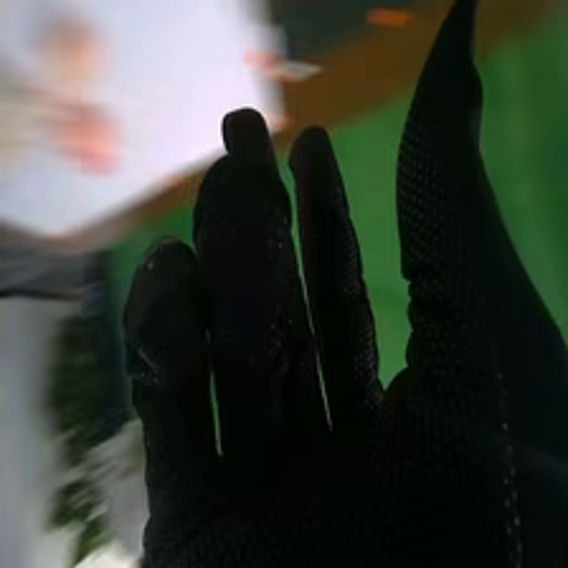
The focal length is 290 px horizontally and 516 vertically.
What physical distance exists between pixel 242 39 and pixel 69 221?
26.1cm

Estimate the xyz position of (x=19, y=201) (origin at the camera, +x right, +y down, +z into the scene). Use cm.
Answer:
(-27.4, -4.7, 29.1)

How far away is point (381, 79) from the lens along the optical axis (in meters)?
0.346

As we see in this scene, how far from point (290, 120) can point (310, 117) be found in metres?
0.027

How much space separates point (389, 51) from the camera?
1.030 feet

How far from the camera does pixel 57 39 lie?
188 mm

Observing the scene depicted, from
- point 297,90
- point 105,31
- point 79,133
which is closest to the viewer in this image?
point 105,31

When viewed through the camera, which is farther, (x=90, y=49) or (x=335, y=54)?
(x=335, y=54)

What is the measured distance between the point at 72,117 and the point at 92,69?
4.4 cm

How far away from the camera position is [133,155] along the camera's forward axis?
29.9 centimetres

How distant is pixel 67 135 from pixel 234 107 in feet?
0.490

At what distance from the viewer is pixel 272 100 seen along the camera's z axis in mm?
310

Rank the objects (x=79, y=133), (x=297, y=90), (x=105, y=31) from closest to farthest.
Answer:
1. (x=105, y=31)
2. (x=79, y=133)
3. (x=297, y=90)

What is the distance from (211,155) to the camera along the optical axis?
345 millimetres

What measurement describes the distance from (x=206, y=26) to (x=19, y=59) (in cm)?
12.4

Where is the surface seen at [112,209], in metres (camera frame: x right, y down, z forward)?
(-0.218, -0.052, 0.357)

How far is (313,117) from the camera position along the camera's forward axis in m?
0.358

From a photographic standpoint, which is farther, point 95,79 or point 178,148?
point 178,148

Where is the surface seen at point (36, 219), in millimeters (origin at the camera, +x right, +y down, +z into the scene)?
(-283, -40, 322)

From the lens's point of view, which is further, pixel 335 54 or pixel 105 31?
pixel 335 54

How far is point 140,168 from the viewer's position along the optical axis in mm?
318

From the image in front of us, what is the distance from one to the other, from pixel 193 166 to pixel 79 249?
0.196 meters

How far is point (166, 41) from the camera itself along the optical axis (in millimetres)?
217
